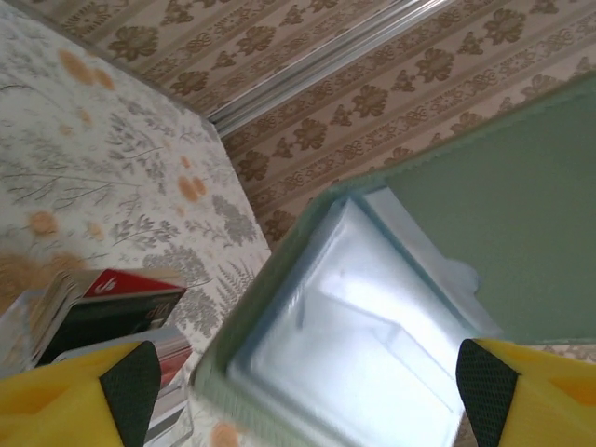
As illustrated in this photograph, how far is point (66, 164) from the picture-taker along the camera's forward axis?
30.4 centimetres

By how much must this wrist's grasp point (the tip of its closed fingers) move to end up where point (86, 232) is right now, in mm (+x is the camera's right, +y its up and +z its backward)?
(-176, 28, -197)

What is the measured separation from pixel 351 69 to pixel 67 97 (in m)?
0.530

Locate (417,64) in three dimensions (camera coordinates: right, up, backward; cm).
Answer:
(22.2, 30.3, -68.6)

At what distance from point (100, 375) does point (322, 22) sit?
2.245 ft

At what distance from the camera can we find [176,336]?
22.5 cm

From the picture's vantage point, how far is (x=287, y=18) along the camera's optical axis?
1.910 ft

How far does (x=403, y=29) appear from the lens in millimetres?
693

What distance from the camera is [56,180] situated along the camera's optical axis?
11.30 inches

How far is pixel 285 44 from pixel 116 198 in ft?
1.463

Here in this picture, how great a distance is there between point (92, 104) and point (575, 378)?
0.439 m

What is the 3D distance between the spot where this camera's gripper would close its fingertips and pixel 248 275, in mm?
457

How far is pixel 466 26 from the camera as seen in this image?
663 millimetres

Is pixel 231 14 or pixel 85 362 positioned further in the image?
pixel 231 14

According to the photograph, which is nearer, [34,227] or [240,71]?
[34,227]

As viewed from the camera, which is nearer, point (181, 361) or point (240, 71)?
point (181, 361)

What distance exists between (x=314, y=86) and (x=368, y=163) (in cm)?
19.7

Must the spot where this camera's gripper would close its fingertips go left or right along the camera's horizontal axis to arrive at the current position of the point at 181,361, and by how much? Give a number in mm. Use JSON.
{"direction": "left", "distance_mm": 78}

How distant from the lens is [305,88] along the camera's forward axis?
744 mm

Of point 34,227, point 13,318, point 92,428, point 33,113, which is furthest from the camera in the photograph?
point 33,113

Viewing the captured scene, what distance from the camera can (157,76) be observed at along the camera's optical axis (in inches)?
22.55

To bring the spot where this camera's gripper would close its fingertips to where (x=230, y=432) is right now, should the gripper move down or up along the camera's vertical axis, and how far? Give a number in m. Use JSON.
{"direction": "down", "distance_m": 0.163}

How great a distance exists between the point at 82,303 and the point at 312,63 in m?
0.665

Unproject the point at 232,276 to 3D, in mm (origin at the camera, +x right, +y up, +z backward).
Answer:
(-93, -70, -492)

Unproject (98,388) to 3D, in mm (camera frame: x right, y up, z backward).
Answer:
(-39, -31, -69)

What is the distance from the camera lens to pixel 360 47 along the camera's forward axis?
70.6cm

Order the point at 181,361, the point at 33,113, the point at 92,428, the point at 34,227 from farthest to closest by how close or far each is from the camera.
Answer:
the point at 33,113, the point at 34,227, the point at 181,361, the point at 92,428
